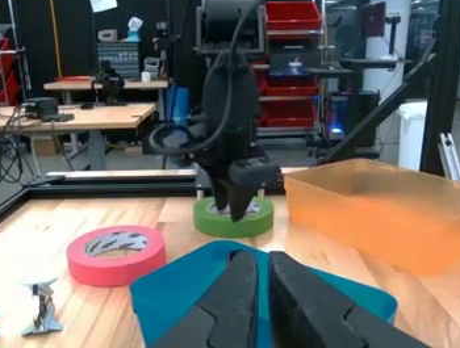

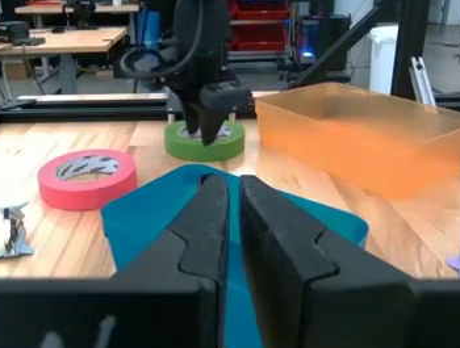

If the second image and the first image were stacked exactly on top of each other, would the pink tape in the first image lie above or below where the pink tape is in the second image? below
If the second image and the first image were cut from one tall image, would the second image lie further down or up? down
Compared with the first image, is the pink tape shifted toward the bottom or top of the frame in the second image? top
